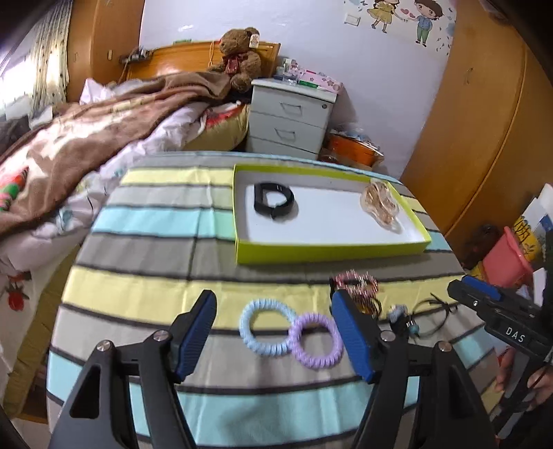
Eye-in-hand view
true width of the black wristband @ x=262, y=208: 5 centimeters.
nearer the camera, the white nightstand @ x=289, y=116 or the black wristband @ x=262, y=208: The black wristband.
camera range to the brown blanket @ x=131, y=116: 64 centimeters.
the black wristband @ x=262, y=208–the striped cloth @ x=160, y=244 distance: 13 centimeters.
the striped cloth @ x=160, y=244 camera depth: 21 centimeters.
